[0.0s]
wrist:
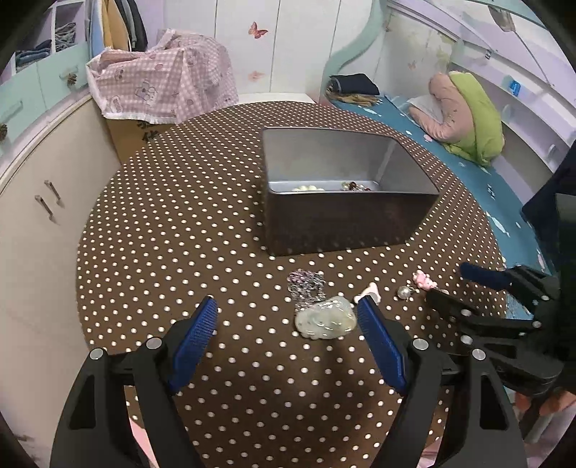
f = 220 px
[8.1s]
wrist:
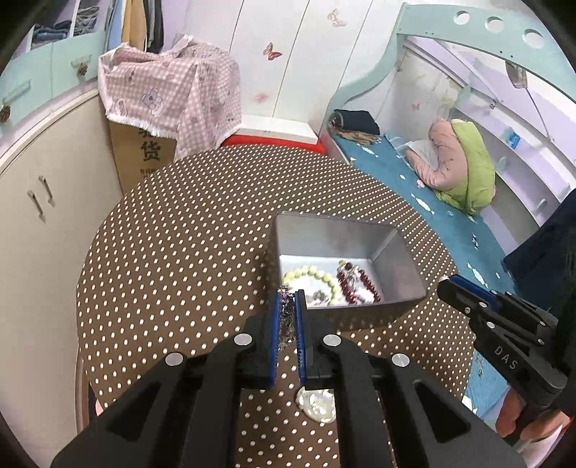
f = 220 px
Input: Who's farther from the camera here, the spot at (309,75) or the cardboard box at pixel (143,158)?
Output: The spot at (309,75).
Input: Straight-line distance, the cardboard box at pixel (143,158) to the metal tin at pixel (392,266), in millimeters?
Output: Approximately 1074 mm.
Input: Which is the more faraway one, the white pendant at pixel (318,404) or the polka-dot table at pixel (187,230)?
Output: The polka-dot table.
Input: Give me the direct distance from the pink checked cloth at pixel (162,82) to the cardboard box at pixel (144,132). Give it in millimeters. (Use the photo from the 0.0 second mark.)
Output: Approximately 270 mm.
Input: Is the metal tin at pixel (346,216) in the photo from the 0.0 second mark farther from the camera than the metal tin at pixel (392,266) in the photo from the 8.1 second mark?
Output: No.
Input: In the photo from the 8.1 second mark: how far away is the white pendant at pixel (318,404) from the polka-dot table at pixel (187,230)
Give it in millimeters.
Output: Approximately 237 mm.
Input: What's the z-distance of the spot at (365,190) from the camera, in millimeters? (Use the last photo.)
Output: Approximately 409 mm.
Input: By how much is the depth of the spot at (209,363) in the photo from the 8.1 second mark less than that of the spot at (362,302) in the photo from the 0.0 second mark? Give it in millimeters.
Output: 48 mm.
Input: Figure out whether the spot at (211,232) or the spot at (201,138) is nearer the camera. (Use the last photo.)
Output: The spot at (211,232).
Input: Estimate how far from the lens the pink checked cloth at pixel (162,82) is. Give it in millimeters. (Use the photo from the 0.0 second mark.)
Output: Approximately 579 mm.
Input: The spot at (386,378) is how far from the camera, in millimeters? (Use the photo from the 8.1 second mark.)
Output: Approximately 62 mm.
